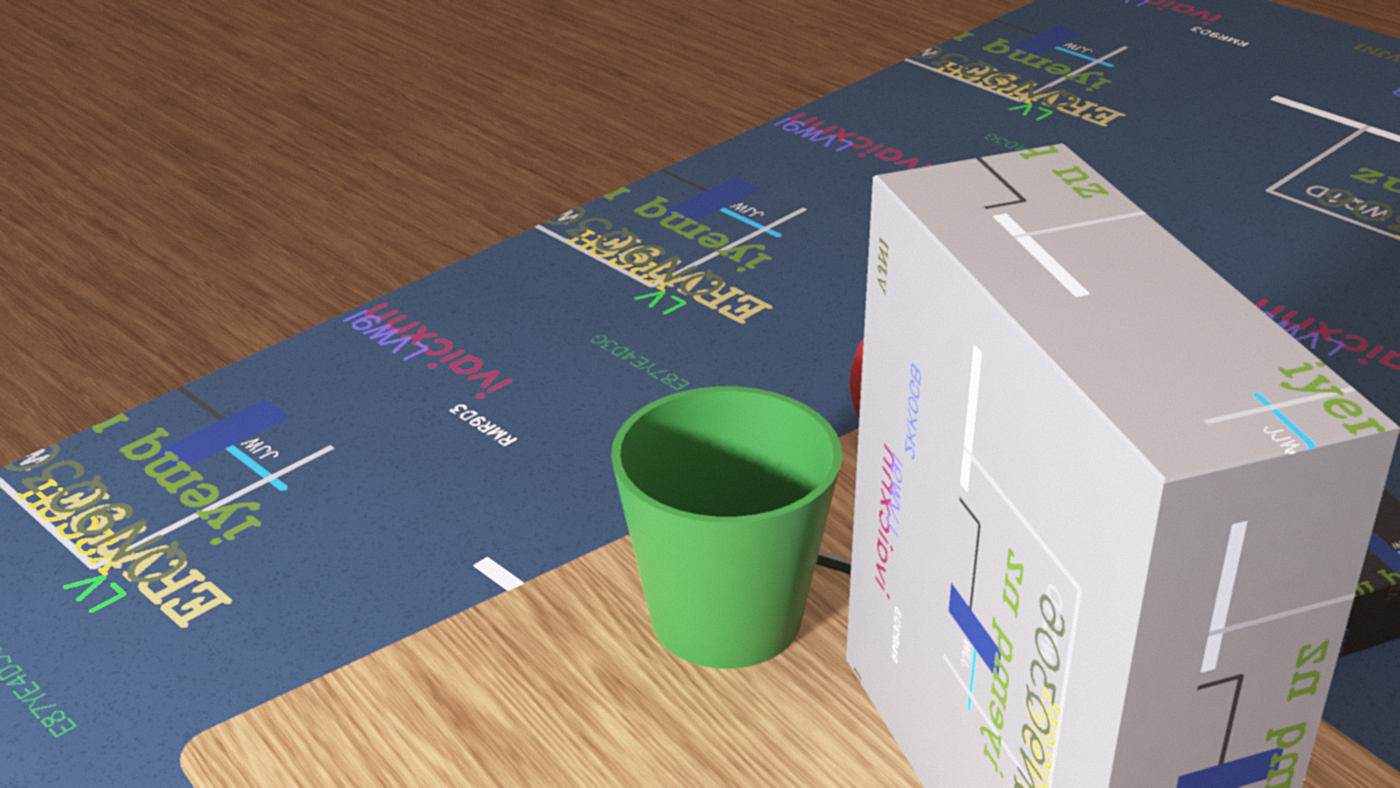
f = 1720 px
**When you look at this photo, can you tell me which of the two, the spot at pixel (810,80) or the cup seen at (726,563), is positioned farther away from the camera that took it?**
the spot at pixel (810,80)

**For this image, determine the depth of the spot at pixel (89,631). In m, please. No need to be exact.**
0.63 m

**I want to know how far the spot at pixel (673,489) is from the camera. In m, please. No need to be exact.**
0.64 m

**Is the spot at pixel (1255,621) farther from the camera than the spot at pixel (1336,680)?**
no

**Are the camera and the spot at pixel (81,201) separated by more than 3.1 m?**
no

